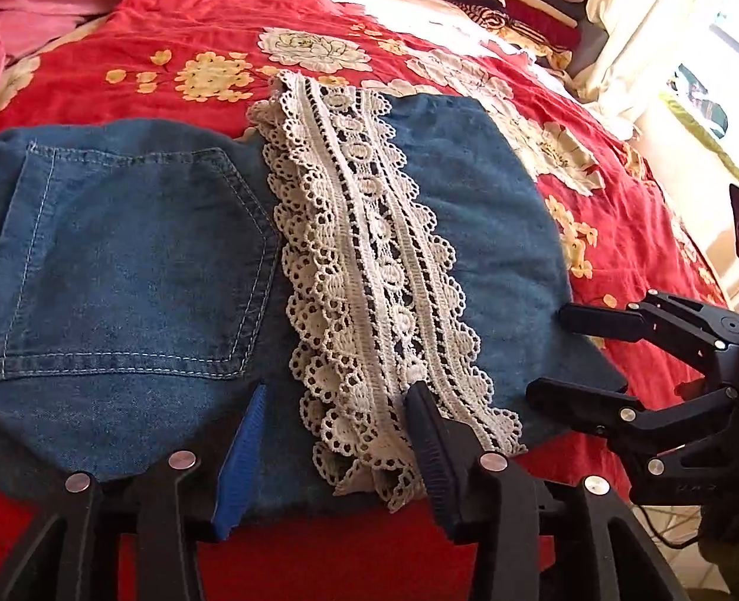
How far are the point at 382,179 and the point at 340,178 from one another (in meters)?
0.023

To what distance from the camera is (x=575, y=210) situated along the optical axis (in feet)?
0.844

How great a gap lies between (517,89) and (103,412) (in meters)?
0.536

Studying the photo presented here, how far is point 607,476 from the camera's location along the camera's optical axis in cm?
15.7

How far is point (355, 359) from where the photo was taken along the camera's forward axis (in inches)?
4.54

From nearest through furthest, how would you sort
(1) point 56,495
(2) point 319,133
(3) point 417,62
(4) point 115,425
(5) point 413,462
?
(1) point 56,495 < (4) point 115,425 < (5) point 413,462 < (2) point 319,133 < (3) point 417,62

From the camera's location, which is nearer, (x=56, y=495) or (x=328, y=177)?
(x=56, y=495)

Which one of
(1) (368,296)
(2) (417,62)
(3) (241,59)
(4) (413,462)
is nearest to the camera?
(4) (413,462)

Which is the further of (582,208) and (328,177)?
(582,208)

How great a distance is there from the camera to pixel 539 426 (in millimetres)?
142

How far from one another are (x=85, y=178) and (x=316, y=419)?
0.436 ft

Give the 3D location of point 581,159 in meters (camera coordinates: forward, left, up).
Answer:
(0.347, -0.248, 0.161)

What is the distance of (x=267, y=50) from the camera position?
27.1cm

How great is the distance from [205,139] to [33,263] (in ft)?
0.304

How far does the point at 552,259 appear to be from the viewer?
0.193m

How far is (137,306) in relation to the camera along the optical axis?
0.329ft

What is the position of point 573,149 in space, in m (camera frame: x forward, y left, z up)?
(0.357, -0.246, 0.178)

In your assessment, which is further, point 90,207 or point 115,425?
point 90,207

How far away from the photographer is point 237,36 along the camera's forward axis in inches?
10.43

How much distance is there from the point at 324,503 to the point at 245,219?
0.352 ft

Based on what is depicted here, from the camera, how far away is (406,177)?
17.0 cm

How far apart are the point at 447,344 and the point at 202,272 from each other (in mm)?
95

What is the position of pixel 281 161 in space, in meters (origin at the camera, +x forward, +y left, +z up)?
(0.146, 0.037, 0.061)
